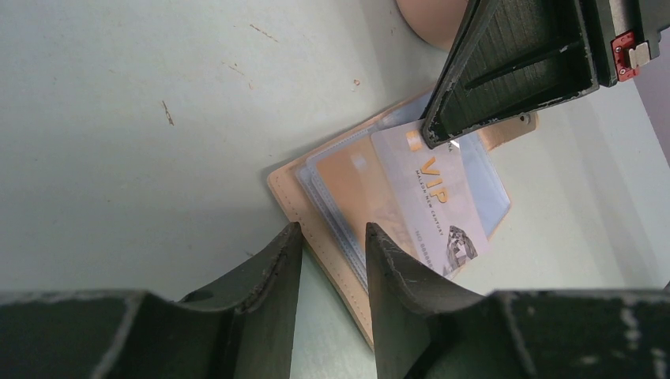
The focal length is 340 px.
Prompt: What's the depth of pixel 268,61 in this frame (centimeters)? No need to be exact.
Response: Maybe 17 centimeters.

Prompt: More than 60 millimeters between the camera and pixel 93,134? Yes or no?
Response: yes

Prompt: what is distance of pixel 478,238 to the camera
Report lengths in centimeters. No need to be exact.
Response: Estimated at 21 centimeters.

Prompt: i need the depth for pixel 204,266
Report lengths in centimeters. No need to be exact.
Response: Its depth is about 13 centimeters.

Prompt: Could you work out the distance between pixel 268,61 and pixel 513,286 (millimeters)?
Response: Somewhere around 210 millimeters.

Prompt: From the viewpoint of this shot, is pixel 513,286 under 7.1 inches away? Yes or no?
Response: no

